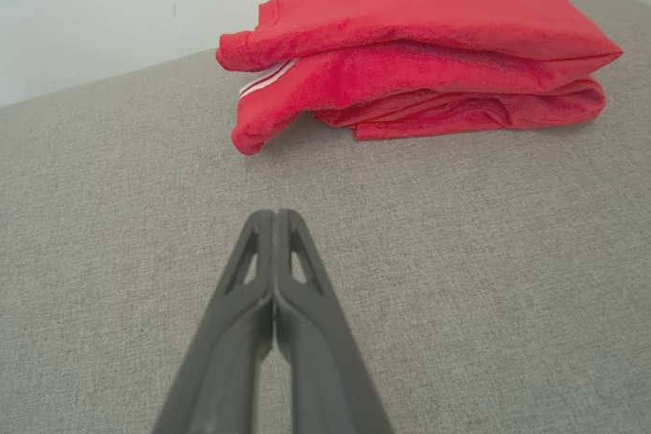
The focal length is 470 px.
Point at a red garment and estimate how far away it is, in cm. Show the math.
Pixel: (495, 59)
Endpoints: (249, 70), (605, 37)
Apparent size = sqrt((605 - 249)**2 + (70 - 37)**2) = 358 px
Actual size ~ 18.9 cm
Depth = focal length * actual size / apparent size = 470 * 18.9 / 358 = 24.8 cm
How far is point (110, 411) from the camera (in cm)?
19.7
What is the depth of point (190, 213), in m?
0.264
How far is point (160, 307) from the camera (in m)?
0.226
